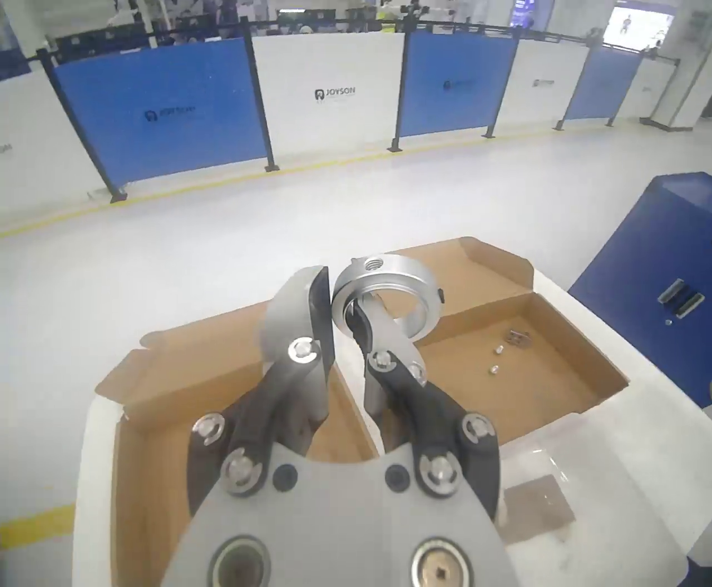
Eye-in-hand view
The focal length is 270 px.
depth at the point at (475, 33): 2.58 metres
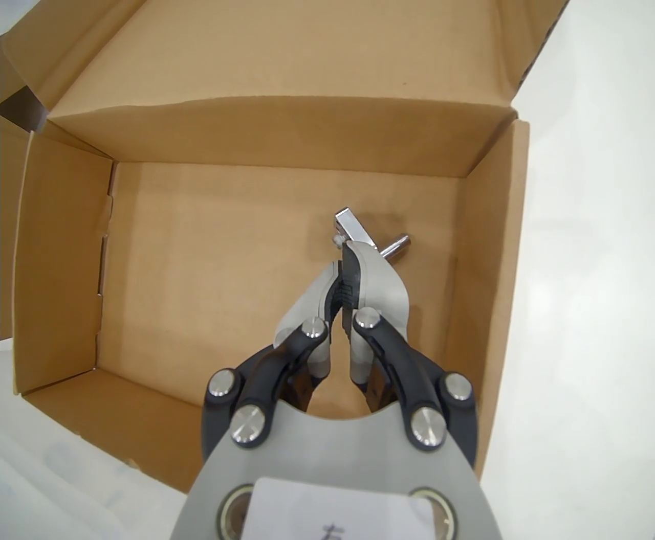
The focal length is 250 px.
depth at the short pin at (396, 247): 0.16 metres
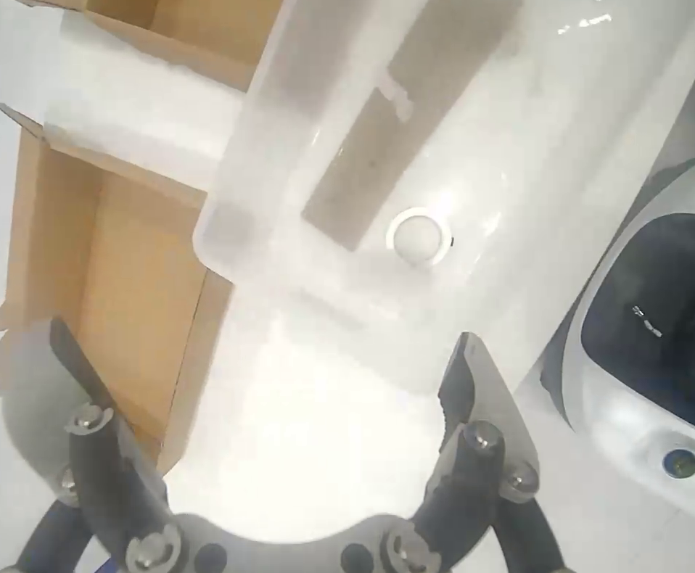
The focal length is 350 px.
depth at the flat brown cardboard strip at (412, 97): 0.29 metres
